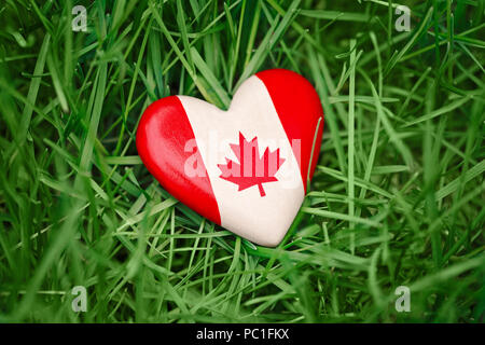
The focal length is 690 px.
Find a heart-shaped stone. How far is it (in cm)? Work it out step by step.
Position in the image: (238, 153)
Endpoints: (143, 160), (318, 147)
Size in pixels = sqrt((318 - 143)^2 + (160 - 147)^2) = 175 px
Physical size ≈ 6.0 cm
Distance from the camera = focal length * physical size / size in pixels = 690 * 6.0 / 175 = 23.7 cm
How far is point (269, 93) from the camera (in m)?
0.24
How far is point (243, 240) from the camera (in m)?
0.24
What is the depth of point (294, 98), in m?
0.24
